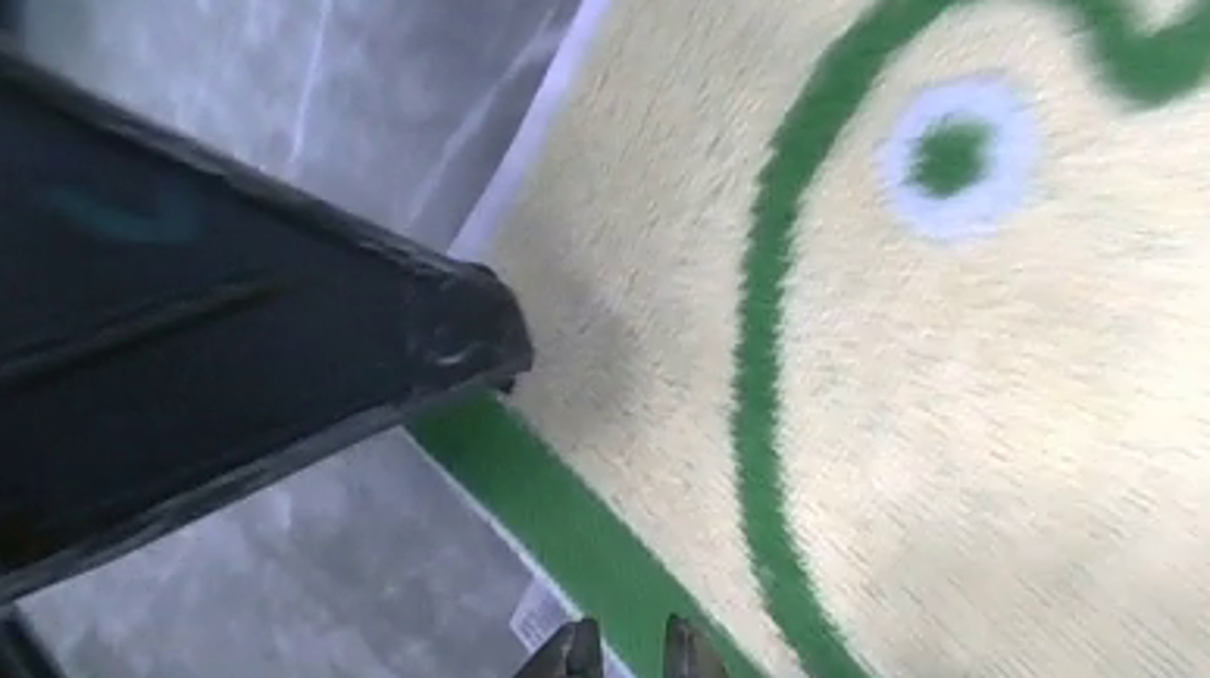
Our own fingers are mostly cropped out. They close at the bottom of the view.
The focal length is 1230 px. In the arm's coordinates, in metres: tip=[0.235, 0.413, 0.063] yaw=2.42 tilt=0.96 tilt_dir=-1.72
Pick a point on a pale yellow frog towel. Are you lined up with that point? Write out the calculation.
Pale yellow frog towel: pixel (1067, 229)
Going straight down, the gripper lands at: (812, 605)
Offset right in the picture ≈ 0.037 m
Offset up in the picture ≈ 0.052 m
Picture right, in the arm's axes = (cos(yaw), sin(yaw)) = (cos(2.42), sin(2.42)) = (-0.751, 0.661)
Picture up, in the arm's axes = (-sin(yaw), cos(yaw)) = (-0.661, -0.751)
Move = offset right × picture right + offset up × picture up = 0.037 × (-0.751, 0.661) + 0.052 × (-0.661, -0.751) = (-0.062, -0.015) m
Target = tip + move = (0.235, 0.413) + (-0.062, -0.015) = (0.173, 0.398) m
Length of the move = √((-0.062)² + (-0.015)²) = 0.064 m
Lined up (within 0.02 m)? 0.064 ≥ 0.02, so no
